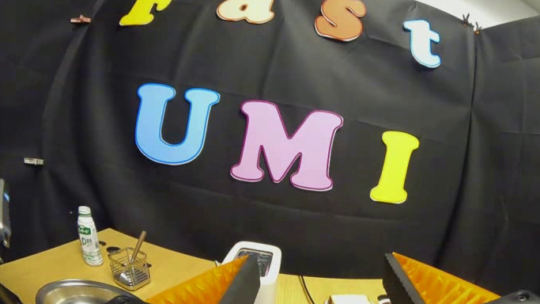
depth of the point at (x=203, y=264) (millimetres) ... 764
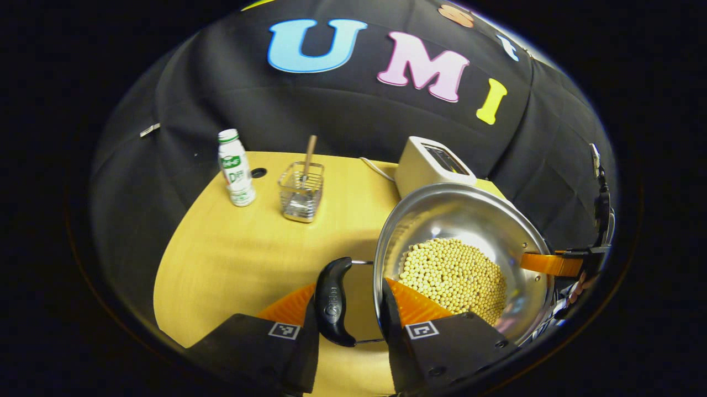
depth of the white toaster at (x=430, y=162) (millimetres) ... 341
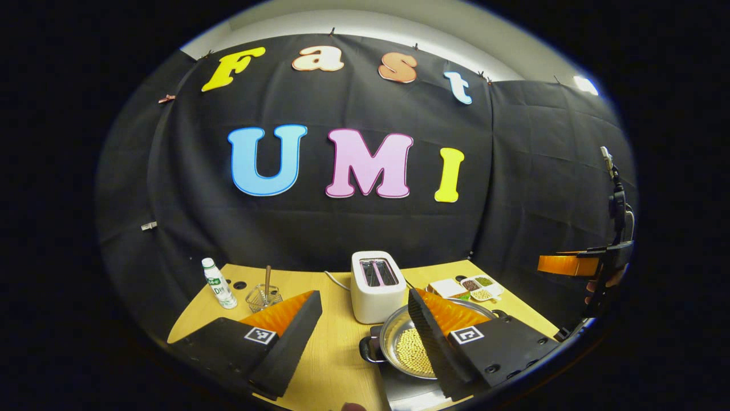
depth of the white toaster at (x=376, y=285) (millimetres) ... 414
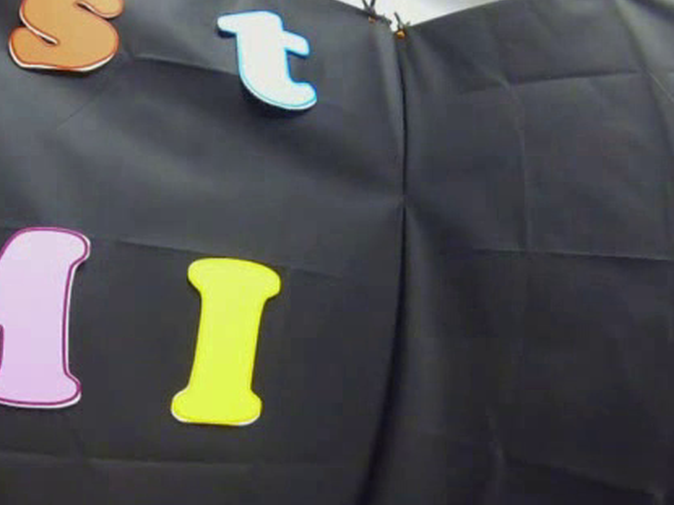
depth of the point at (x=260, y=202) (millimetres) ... 962
